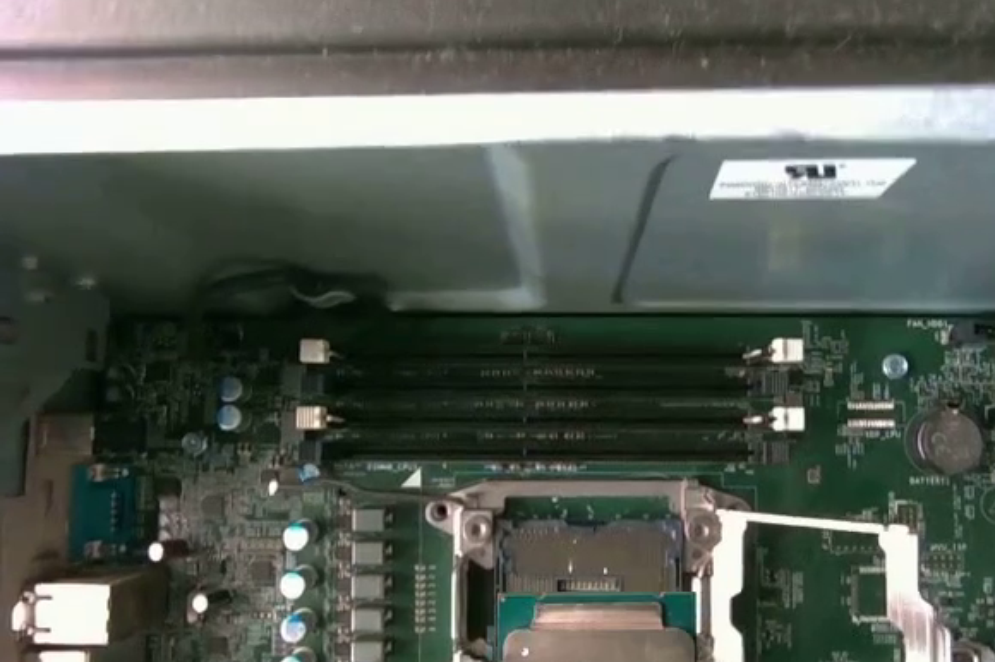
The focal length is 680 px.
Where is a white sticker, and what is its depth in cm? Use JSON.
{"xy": [860, 177], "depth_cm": 11.2}
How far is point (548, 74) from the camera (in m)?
0.072
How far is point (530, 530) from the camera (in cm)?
21.3
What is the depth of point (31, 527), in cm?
19.6
